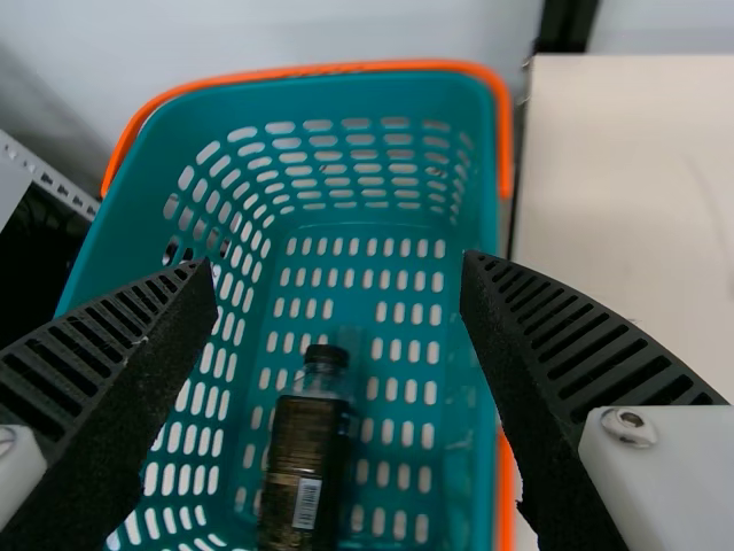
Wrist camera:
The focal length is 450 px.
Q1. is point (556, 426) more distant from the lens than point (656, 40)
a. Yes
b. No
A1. b

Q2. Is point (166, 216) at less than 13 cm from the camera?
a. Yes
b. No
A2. b

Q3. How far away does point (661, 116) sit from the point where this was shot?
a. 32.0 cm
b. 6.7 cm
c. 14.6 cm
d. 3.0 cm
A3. a

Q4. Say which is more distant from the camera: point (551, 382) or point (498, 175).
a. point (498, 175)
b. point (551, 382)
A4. a

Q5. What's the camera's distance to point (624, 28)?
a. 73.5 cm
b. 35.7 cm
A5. b

